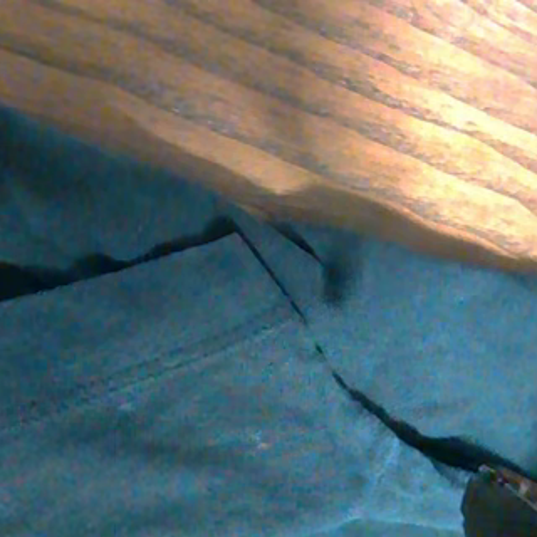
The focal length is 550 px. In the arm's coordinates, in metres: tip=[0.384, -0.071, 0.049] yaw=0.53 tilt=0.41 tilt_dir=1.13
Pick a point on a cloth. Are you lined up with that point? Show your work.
Cloth: at (205, 391)
Where the gripper would land: (154, 408)
Offset right in the image ≈ 0.013 m
Offset up in the image ≈ 0.002 m
Image right, in the arm's axes = (cos(yaw), sin(yaw)) = (cos(0.53), sin(0.53)) = (0.863, 0.506)
Image up, in the arm's axes = (-sin(yaw), cos(yaw)) = (-0.506, 0.863)
Move = offset right × image right + offset up × image up = 0.013 × (0.863, 0.506) + 0.002 × (-0.506, 0.863) = (0.010, 0.008) m
Goal = tip + move = (0.384, -0.071) + (0.010, 0.008) = (0.394, -0.063) m
Distance to move = √(0.010² + 0.008²) = 0.013 m
Lined up (within 0.02 m)? 0.013 < 0.02, so yes
